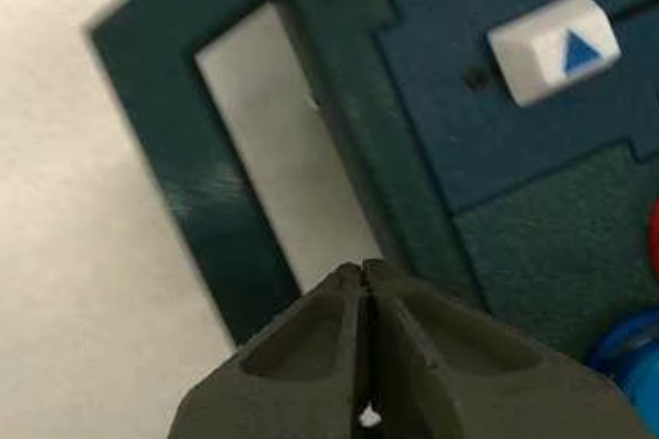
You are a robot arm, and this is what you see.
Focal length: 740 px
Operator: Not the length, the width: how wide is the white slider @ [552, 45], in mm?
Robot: 20 mm
